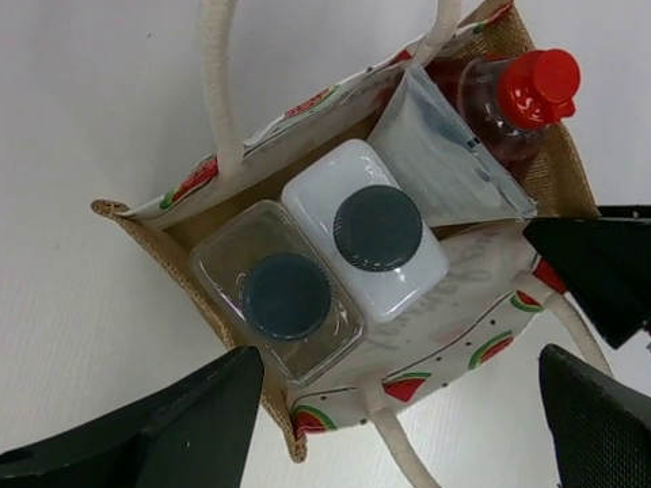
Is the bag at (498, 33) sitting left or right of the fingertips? Right.
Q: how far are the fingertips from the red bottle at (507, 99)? 4.9 inches.
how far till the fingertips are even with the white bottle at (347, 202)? 3.1 inches.
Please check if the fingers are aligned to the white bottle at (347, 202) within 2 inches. Yes.
